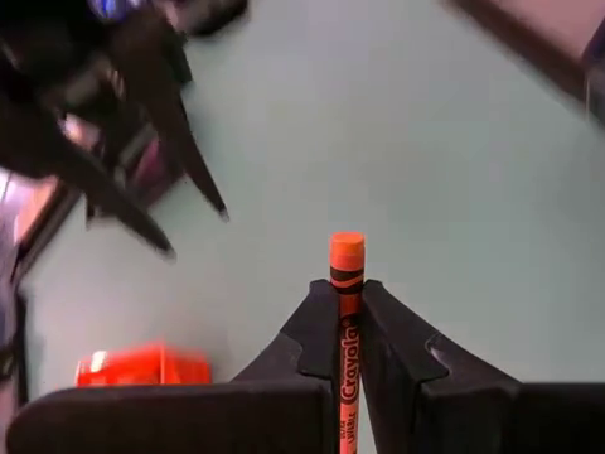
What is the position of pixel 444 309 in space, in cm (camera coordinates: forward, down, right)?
(24.5, 5.0, 8.6)

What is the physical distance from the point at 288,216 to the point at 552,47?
8.58 inches

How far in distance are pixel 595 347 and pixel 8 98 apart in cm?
27.7

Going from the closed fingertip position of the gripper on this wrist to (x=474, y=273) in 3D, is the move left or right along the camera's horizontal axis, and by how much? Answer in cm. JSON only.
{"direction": "right", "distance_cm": 8.9}

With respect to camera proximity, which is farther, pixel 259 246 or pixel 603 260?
pixel 259 246

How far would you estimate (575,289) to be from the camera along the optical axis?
0.203 metres

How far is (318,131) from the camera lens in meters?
0.347

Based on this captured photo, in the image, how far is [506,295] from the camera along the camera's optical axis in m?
0.224

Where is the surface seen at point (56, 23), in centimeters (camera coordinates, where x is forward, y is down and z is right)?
(15.7, -7.8, -9.4)

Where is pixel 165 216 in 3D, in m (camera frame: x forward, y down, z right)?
(0.482, -0.012, -0.160)

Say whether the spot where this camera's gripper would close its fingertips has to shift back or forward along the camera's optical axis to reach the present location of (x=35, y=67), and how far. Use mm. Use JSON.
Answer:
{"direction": "forward", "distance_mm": 48}

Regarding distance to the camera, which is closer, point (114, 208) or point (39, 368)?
point (114, 208)

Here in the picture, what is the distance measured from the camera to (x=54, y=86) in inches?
6.40

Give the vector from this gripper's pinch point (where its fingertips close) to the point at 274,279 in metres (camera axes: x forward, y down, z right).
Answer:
(0.236, 0.024, -0.036)

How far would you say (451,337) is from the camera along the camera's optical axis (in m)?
0.239

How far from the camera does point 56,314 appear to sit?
0.635m

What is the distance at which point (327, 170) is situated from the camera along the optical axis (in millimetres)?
331

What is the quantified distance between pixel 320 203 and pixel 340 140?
5.3 centimetres

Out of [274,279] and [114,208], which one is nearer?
[114,208]

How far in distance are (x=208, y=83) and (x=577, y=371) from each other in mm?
446

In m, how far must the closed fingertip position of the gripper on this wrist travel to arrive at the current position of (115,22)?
0.147

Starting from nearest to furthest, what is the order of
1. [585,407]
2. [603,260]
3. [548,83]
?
[585,407], [603,260], [548,83]

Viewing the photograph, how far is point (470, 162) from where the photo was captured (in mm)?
253

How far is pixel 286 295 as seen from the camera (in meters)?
0.332

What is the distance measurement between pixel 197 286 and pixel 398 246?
0.738ft

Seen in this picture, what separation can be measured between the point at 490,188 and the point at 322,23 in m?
0.228

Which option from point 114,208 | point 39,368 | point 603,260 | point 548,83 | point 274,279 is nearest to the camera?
point 114,208
